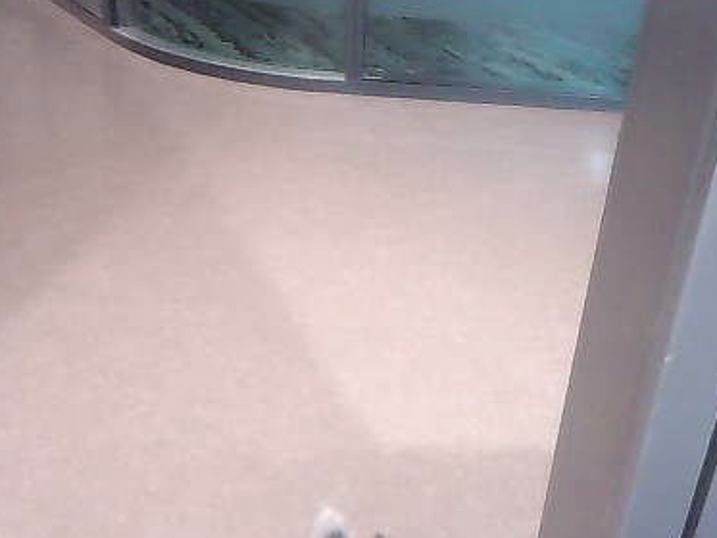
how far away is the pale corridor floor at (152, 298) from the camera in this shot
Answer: Around 1.64 meters
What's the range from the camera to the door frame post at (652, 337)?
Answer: Around 0.28 meters
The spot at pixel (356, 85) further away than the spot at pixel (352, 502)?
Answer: Yep
